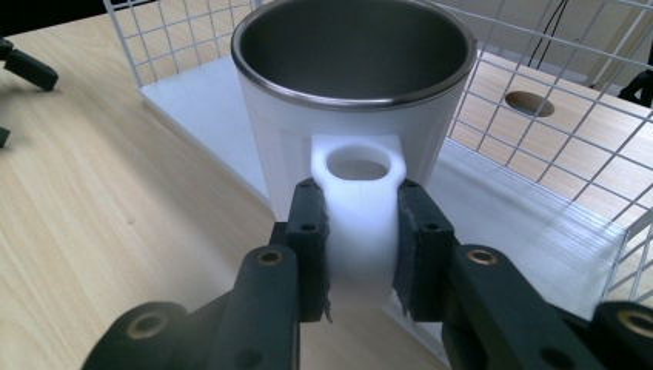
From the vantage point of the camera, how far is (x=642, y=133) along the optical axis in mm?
319

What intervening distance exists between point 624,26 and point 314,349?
1.569m

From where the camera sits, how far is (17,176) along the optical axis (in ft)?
0.864

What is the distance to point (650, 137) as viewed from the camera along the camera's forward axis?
31.4 centimetres

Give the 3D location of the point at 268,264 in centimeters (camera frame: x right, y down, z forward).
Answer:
(-1.1, 1.5, 6.2)

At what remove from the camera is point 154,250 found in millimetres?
220

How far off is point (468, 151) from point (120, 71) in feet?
1.276

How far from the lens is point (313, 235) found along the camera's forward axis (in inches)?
2.63

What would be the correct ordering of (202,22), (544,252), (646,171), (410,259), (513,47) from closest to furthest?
(410,259)
(544,252)
(646,171)
(202,22)
(513,47)

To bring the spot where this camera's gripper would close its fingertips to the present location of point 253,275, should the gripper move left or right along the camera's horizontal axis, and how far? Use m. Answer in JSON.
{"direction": "left", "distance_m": 0.022}

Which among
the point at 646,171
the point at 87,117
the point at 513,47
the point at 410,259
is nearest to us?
the point at 410,259

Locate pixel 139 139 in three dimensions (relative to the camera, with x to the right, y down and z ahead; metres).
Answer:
(-0.168, -0.040, 0.300)

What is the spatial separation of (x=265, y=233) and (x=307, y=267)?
0.550 feet

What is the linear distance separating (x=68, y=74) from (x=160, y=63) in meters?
0.100

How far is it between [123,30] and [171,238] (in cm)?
39.0

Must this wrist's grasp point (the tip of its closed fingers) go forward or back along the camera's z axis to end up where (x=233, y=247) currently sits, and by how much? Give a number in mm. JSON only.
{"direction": "forward", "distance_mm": 111}

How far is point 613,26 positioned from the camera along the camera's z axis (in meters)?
1.323

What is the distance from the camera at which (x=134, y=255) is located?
0.712ft

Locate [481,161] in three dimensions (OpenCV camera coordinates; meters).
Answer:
(0.124, -0.019, 0.266)

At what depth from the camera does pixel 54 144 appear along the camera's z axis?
0.292 m

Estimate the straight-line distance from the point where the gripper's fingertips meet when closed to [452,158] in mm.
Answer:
183

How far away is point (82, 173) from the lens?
268mm

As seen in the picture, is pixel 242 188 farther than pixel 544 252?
Yes

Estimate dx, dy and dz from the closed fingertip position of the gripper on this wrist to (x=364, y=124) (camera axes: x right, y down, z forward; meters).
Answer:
(0.001, -0.022, -0.024)

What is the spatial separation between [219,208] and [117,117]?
0.167 metres

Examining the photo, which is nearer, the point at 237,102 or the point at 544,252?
the point at 544,252

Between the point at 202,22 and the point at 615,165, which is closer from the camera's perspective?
the point at 615,165
